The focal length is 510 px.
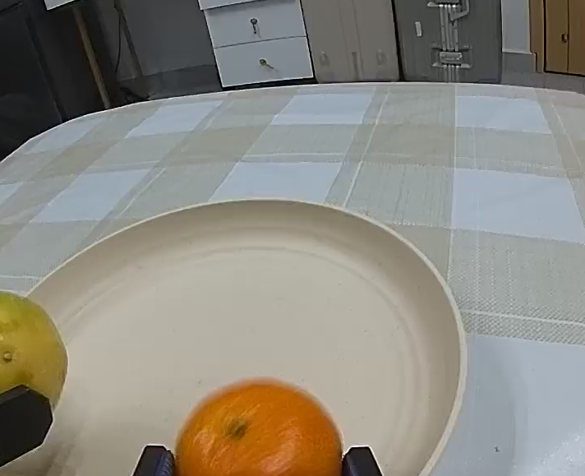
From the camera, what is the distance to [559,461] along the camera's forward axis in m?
0.14

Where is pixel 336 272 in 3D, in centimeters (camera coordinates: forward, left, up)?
(23.5, -2.1, -1.6)

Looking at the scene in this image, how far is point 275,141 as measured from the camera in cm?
39.6

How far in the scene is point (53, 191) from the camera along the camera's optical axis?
0.40 meters

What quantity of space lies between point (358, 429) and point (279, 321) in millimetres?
66

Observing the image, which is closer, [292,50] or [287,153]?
[287,153]

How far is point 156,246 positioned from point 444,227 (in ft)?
0.51

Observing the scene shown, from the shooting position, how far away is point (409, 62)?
8.323ft

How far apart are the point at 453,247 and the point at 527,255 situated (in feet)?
0.13

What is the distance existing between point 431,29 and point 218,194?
8.069 feet

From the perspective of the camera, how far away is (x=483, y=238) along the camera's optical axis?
259 millimetres

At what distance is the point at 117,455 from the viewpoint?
0.551ft

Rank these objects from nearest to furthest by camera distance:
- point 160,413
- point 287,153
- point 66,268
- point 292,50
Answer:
1. point 160,413
2. point 66,268
3. point 287,153
4. point 292,50

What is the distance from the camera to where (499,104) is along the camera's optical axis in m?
0.43

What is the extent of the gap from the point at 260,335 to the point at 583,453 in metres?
0.14

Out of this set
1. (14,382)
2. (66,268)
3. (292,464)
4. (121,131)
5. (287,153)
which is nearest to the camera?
(292,464)

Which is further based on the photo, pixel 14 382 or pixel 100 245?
pixel 100 245

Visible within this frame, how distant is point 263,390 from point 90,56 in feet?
10.23

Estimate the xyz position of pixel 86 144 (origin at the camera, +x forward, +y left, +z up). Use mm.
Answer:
(482, 206, 103)

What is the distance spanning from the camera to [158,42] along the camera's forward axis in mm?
3028

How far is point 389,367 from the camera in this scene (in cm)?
18.6

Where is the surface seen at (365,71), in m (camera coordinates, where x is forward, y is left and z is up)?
(2.601, -0.392, 0.902)

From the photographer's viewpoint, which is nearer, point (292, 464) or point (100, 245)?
point (292, 464)
